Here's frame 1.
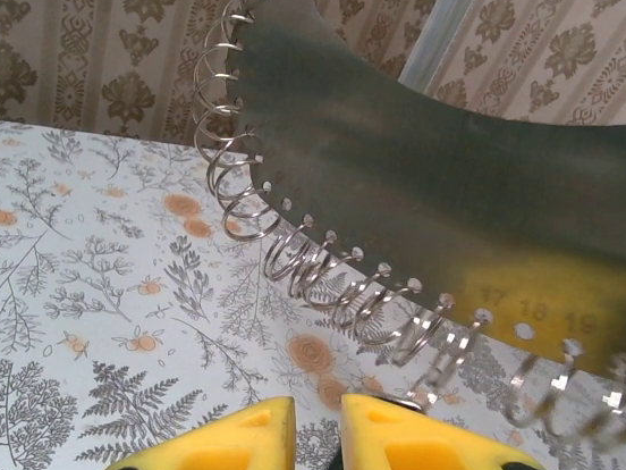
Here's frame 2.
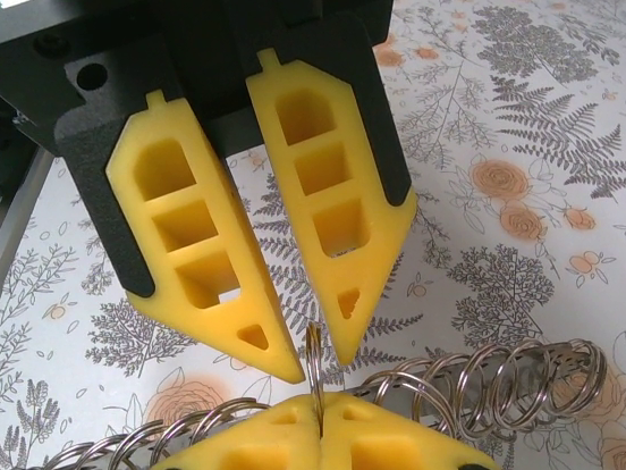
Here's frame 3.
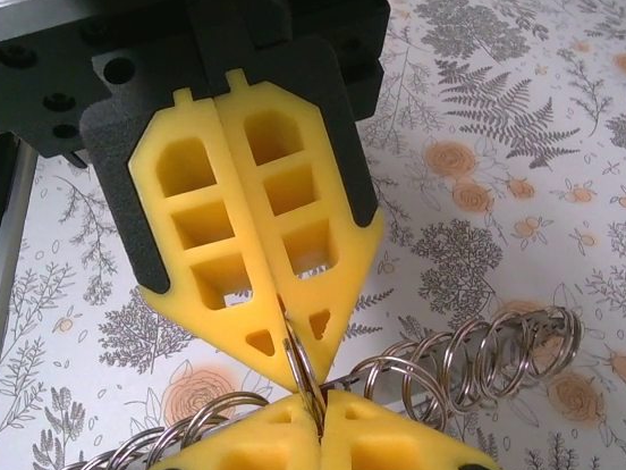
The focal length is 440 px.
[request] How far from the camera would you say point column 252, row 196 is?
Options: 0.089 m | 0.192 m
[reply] 0.089 m
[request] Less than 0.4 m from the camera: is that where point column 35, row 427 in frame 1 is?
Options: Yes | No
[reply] Yes
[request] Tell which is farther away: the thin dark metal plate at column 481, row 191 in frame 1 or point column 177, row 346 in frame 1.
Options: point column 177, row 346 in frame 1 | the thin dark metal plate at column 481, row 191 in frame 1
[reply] point column 177, row 346 in frame 1
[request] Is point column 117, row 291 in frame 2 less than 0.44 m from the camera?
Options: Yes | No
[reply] Yes
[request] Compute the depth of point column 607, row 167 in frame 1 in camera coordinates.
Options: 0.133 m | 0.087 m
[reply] 0.087 m
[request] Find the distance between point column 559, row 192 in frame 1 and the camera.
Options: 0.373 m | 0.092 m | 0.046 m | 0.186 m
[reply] 0.092 m
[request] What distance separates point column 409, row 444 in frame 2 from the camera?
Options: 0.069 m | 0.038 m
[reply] 0.069 m
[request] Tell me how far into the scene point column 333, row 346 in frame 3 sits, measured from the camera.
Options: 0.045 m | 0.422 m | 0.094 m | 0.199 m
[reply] 0.094 m
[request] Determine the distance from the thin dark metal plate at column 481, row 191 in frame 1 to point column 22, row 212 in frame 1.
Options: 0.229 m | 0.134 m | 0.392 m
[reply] 0.392 m
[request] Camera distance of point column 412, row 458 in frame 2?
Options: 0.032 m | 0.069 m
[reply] 0.069 m
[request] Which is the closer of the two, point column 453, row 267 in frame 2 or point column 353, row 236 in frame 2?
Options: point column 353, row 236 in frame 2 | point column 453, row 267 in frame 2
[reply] point column 353, row 236 in frame 2
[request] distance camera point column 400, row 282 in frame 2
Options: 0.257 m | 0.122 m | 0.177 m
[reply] 0.257 m
